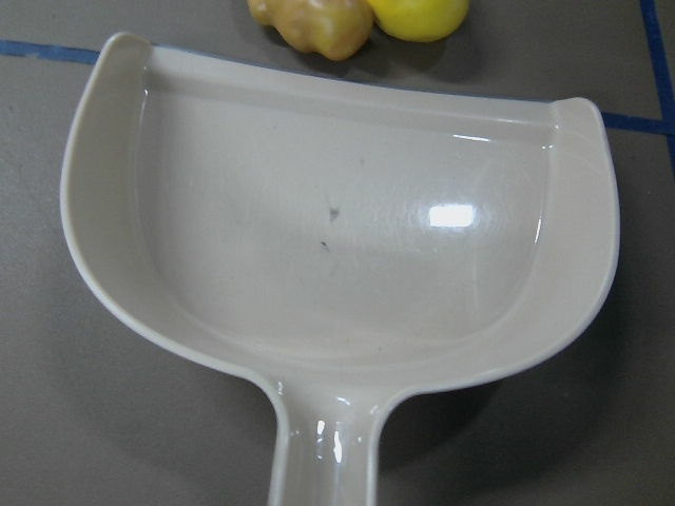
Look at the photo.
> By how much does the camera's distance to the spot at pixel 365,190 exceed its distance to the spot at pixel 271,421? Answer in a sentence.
The front-to-back separation from the spot at pixel 271,421 back to the spot at pixel 365,190 is 37 mm.
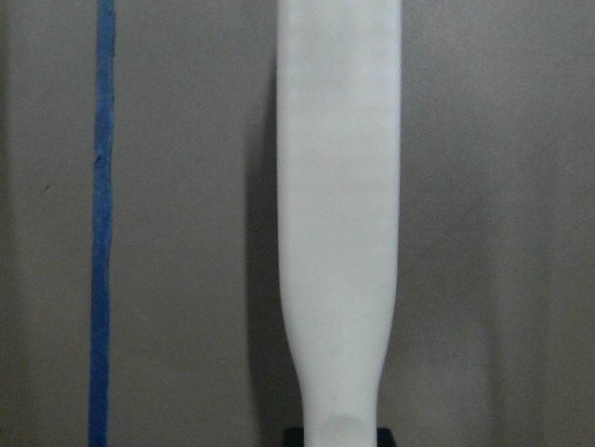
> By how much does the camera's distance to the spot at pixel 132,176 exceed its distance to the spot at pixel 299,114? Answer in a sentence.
The front-to-back separation from the spot at pixel 299,114 back to the spot at pixel 132,176 is 106 mm.
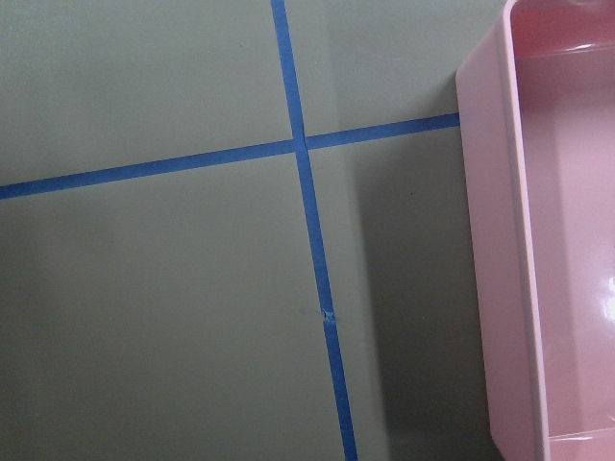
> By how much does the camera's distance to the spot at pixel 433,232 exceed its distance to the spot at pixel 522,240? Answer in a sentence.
The front-to-back separation from the spot at pixel 522,240 back to the spot at pixel 433,232 is 98 mm.
